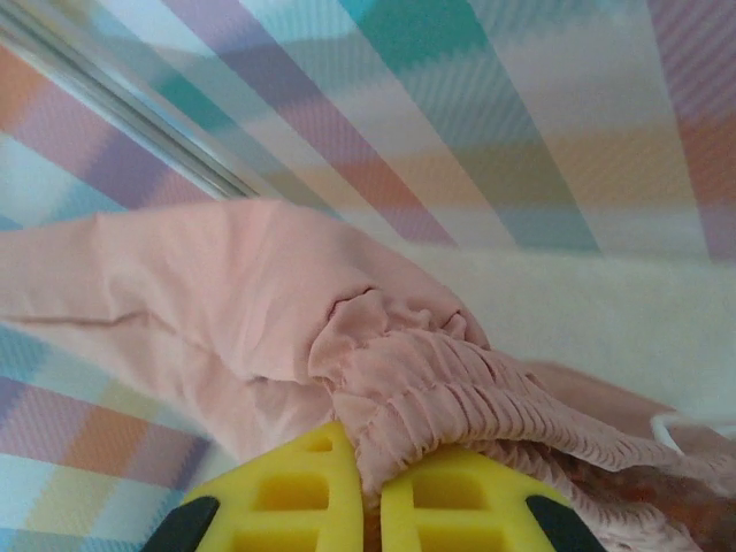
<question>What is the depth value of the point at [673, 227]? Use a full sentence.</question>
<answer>Looking through the camera, the point at [673, 227] is about 0.361 m away.</answer>
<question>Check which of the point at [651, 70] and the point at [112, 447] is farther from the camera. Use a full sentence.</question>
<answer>Between the point at [651, 70] and the point at [112, 447], the greater distance from the camera belongs to the point at [112, 447].</answer>
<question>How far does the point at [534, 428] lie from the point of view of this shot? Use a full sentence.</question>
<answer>Seen from the camera, the point at [534, 428] lies at a depth of 0.084 m.</answer>
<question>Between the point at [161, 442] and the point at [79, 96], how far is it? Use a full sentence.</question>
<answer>The Euclidean distance from the point at [79, 96] to the point at [161, 442] measures 0.513 m.</answer>
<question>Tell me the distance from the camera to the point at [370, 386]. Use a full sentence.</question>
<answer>Measured from the camera, the point at [370, 386] is 0.080 m away.</answer>
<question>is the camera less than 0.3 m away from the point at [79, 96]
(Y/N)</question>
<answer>N</answer>
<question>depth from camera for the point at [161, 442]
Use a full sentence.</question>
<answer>From the viewpoint of this photo, the point at [161, 442] is 0.704 m away.</answer>
